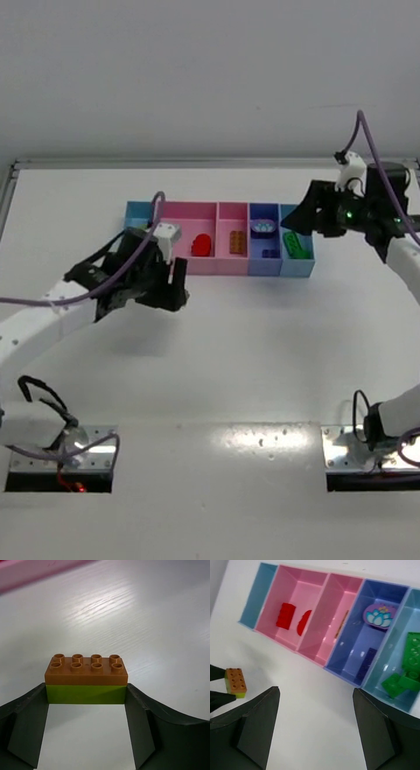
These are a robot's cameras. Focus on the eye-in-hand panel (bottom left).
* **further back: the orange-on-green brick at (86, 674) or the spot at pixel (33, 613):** The spot at pixel (33, 613).
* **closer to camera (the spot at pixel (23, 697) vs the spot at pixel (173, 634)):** The spot at pixel (23, 697).
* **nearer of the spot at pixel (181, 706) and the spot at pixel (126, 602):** The spot at pixel (126, 602).
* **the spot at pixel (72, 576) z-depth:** 233mm.
